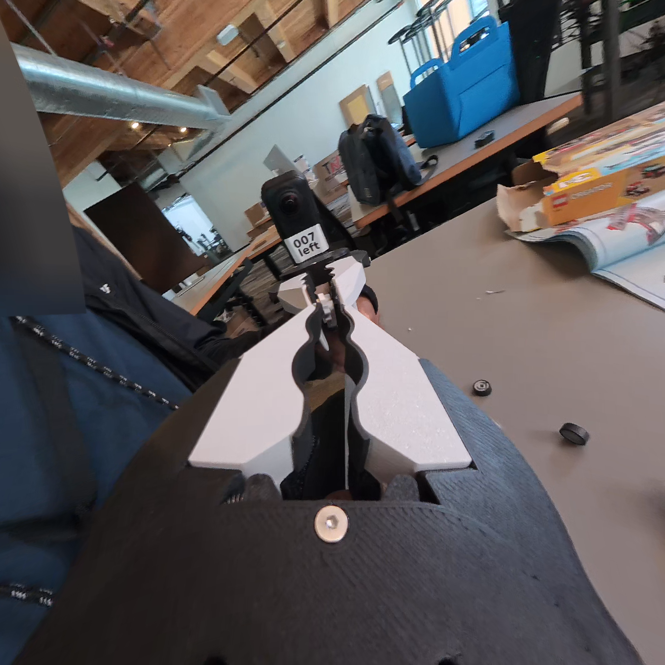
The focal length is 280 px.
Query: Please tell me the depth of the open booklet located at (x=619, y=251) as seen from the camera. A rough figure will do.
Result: The distance between the camera and the open booklet located at (x=619, y=251) comes out to 268mm.
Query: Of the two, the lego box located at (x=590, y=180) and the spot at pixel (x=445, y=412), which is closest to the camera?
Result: Of the spot at pixel (x=445, y=412) and the lego box located at (x=590, y=180), the one nearer the lens is the spot at pixel (x=445, y=412).
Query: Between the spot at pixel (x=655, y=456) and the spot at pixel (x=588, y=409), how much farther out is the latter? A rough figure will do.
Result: The front-to-back separation from the spot at pixel (x=655, y=456) back to the spot at pixel (x=588, y=409) is 36mm.
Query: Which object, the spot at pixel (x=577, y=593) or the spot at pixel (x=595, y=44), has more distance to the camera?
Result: Out of the spot at pixel (x=577, y=593) and the spot at pixel (x=595, y=44), the one further from the camera is the spot at pixel (x=595, y=44).
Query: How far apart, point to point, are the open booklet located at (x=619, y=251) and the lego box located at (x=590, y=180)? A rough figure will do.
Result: Straight-line distance, the open booklet located at (x=619, y=251) to the lego box located at (x=590, y=180): 132mm.
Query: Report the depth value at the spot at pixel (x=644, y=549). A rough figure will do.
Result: From the lens, the spot at pixel (x=644, y=549) is about 141mm away.
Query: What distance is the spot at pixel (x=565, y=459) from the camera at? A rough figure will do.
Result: The distance from the camera to the spot at pixel (x=565, y=459) is 185mm.
